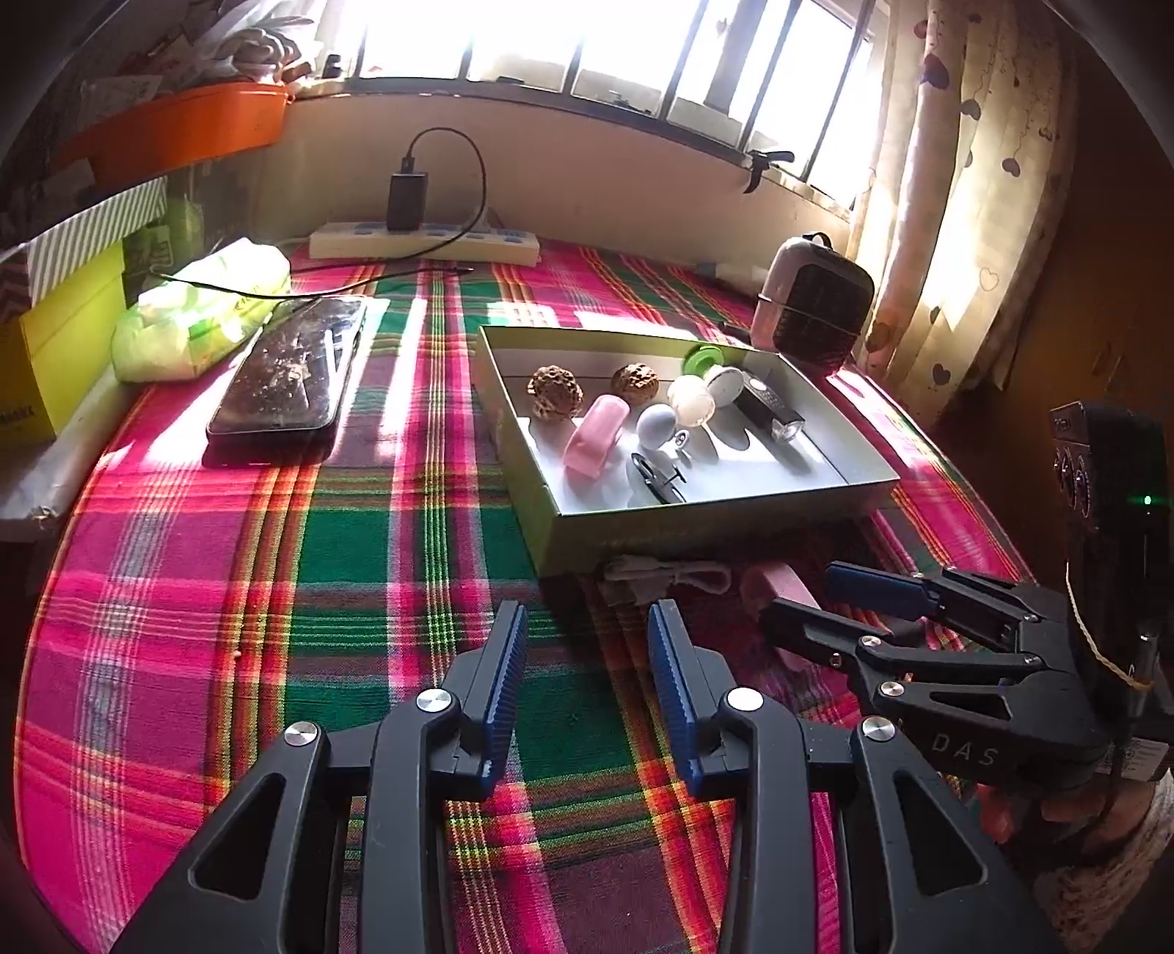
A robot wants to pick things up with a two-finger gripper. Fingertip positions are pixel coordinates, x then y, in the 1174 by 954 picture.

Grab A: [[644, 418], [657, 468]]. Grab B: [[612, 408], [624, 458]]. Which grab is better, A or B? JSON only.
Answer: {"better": "A", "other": "slips"}

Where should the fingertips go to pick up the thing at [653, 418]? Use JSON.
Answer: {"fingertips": [[633, 415], [668, 471]]}

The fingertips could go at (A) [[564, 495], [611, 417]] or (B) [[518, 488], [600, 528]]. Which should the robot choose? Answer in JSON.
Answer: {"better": "A", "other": "misses"}

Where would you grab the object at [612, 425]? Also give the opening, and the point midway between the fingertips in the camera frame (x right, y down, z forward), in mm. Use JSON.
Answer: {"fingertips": [[557, 437], [630, 469]], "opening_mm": 41, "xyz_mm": [3, -23, 227]}

